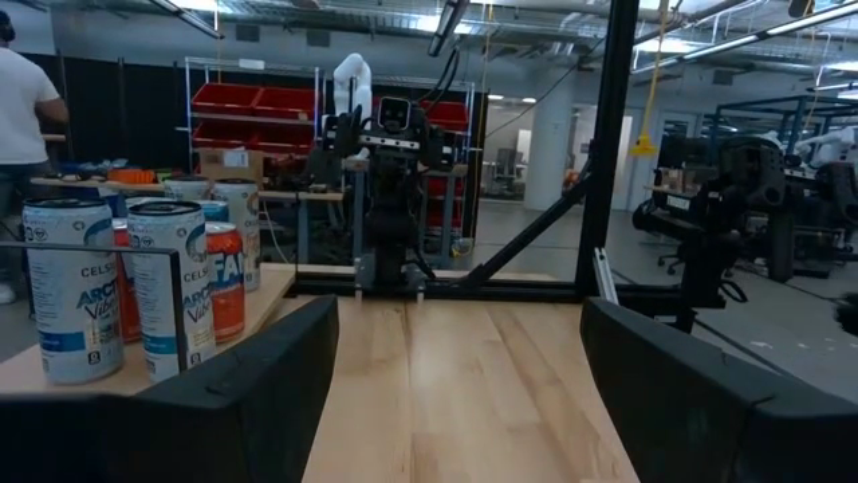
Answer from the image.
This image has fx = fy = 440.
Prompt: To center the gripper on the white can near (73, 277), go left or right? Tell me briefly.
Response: The white can near (73, 277)? left.

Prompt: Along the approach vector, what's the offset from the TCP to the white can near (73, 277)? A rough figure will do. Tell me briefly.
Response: Around 22 cm to go.

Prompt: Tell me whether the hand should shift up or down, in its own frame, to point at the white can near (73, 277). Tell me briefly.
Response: You'd move down.

